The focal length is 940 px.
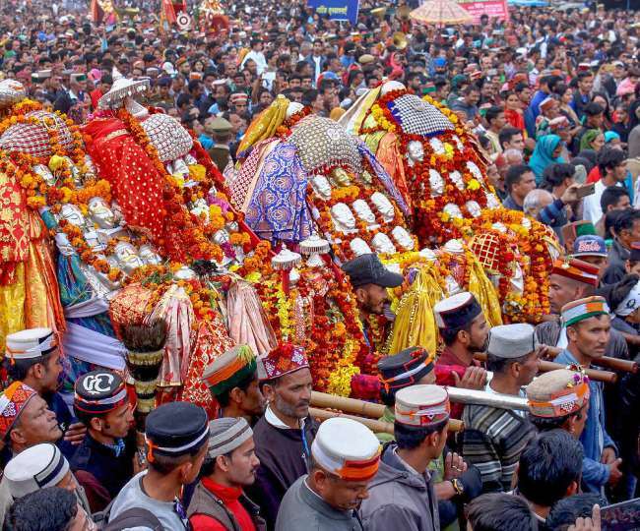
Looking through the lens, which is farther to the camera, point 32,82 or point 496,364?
point 32,82

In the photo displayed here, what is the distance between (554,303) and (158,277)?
2.49 meters

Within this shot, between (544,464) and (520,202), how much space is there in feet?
16.8

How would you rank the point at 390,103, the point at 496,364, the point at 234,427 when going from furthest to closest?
the point at 390,103
the point at 496,364
the point at 234,427

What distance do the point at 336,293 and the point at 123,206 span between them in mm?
1401

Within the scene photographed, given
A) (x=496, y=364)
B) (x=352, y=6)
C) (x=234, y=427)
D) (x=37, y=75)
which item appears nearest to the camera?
(x=234, y=427)

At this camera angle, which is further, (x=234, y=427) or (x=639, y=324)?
(x=639, y=324)

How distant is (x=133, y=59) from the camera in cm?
1722

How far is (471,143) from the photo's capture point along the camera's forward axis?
7.98 meters

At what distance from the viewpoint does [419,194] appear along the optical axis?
24.2 ft

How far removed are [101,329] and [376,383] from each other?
168cm

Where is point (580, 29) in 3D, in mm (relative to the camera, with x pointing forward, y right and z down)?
(25750, 7107, -6462)

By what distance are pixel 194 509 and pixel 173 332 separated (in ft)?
6.31

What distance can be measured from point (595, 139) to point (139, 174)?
7.15 m

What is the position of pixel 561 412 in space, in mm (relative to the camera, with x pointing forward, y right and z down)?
(4027, 1032, 628)

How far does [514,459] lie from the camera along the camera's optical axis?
416 cm

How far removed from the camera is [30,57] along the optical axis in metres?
17.7

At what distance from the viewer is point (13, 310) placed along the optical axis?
538cm

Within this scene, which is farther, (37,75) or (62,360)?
(37,75)

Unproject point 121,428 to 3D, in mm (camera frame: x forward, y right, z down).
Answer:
(4297, -903, 742)

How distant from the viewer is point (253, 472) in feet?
11.8

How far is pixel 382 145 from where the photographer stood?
24.6 feet

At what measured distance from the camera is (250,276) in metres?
5.93
